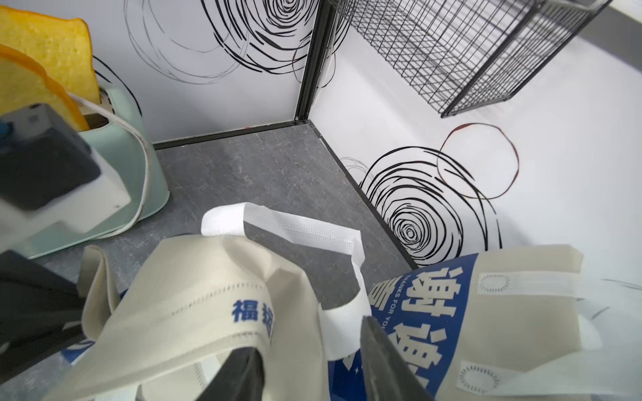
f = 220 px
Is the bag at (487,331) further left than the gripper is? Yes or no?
No
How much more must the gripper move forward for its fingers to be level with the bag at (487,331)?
The gripper's remaining advance to be level with the bag at (487,331) is 6.5 centimetres.
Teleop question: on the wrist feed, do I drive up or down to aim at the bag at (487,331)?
For pointing at the bag at (487,331), the required shift in the wrist image is down.
